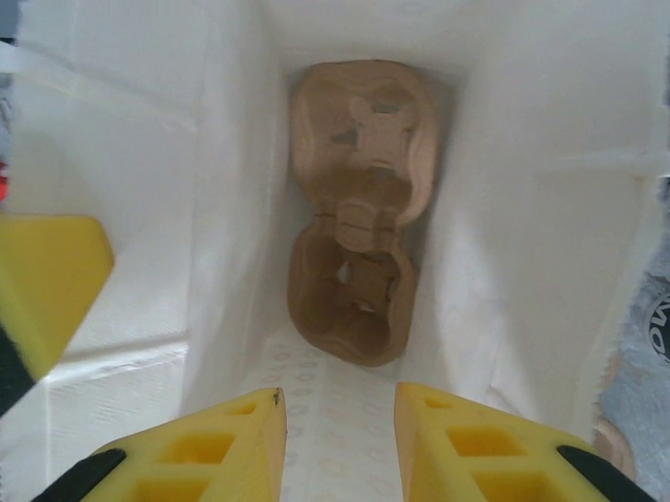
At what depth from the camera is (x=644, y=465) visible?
33.8 cm

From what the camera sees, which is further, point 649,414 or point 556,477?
point 649,414

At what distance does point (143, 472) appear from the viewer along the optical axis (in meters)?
0.059

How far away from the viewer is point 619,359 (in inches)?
13.31

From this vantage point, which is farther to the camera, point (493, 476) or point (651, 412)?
point (651, 412)

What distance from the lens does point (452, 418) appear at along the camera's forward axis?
2.88 inches

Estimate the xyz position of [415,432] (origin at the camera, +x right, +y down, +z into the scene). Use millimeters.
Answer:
(14, 32, 72)

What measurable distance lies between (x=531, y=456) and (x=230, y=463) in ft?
0.147

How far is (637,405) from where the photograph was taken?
33.7cm

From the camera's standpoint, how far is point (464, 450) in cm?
7.2

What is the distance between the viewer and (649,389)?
335mm

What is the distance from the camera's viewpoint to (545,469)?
0.058 meters

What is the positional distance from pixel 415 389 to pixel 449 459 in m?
0.026

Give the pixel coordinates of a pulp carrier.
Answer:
(356,209)

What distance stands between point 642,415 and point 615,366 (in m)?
0.046

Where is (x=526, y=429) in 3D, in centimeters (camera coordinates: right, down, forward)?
(3.2, 3.0, 6.8)

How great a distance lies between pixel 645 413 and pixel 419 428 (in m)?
0.375
